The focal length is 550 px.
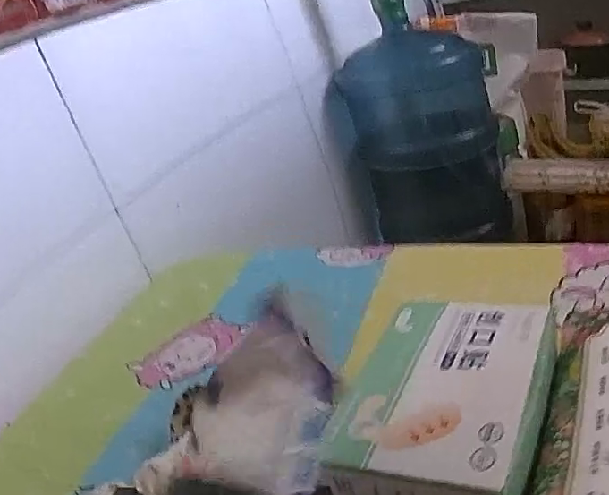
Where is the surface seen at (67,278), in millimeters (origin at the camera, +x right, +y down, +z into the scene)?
(-205, 22, 448)

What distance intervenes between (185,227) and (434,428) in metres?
0.47

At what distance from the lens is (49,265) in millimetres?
434

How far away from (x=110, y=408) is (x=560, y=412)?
282mm

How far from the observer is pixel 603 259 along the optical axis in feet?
1.08

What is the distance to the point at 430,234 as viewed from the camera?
1.00 metres

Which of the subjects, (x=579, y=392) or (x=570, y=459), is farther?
(x=579, y=392)

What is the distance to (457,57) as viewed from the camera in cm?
85.4

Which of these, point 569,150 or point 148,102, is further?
point 569,150

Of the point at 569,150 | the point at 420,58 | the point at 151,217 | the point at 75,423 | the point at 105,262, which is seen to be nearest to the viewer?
the point at 75,423

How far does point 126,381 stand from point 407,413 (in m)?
0.25

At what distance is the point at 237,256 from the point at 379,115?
0.54 m

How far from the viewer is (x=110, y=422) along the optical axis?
0.32 metres

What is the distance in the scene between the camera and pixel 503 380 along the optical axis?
0.539 feet

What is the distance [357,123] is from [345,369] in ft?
2.40

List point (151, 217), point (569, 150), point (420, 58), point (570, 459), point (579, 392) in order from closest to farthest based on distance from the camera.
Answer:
point (570, 459) → point (579, 392) → point (151, 217) → point (420, 58) → point (569, 150)

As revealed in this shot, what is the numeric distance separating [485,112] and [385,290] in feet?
2.17

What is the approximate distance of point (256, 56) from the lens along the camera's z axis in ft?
2.48

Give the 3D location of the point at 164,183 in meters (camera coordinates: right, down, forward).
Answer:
(-0.146, -0.071, 0.571)

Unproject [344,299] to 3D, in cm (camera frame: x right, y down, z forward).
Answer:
(2.7, 3.5, 37.3)

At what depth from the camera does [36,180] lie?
0.43m

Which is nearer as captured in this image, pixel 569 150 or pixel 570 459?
pixel 570 459

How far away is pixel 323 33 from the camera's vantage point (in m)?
0.96
